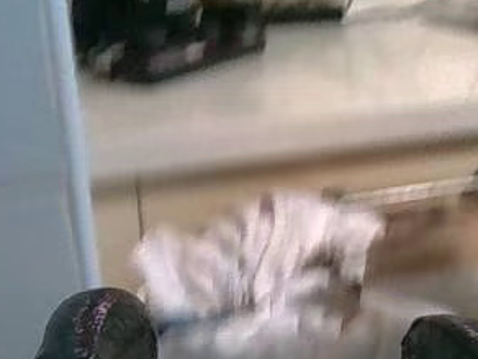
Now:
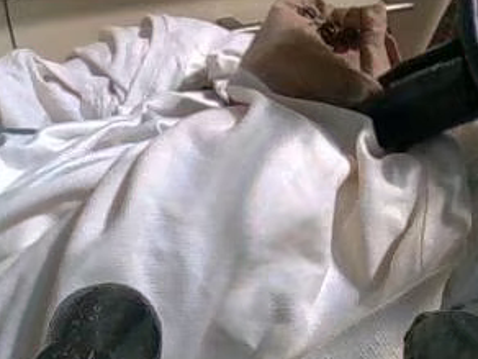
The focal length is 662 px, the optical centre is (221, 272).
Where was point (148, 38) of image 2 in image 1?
[271, 219]
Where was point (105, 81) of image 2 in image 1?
[235, 262]
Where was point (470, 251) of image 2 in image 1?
out of view
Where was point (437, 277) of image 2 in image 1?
out of view
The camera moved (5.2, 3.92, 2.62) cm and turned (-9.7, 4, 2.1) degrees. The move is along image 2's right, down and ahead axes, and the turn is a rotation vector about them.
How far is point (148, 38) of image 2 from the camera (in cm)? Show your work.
Same point in image 1: (271, 219)
Lens distortion: small
With the camera's turn undone = (271, 219) rotated by (9.7, -4, -2.1) degrees = (221, 103)
Parallax in x = 221 − 148 = 73 px
Pixels from centre = 221 − 221 = 0 px
Depth = (focal length × move right − pixels from centre × move ahead) / parallax = (662 × 5.2 − 0 × 2.62) / 73 = (3442.4 − 0) / 73 = 3442.4 / 73 = 47.2 cm
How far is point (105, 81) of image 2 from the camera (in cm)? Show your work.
Same point in image 1: (235, 262)
Lens distortion: small
With the camera's turn undone = (235, 262) rotated by (9.7, -4, -2.1) degrees = (186, 149)
Parallax in x = 186 − 105 = 81 px
Pixels from centre = 186 − 221 = -35 px
Depth = (focal length × move right − pixels from centre × move ahead) / parallax = (662 × 5.2 − (-35) × 2.62) / 81 = (3442.4 − (-91.7)) / 81 = 3534.1 / 81 = 43.6 cm
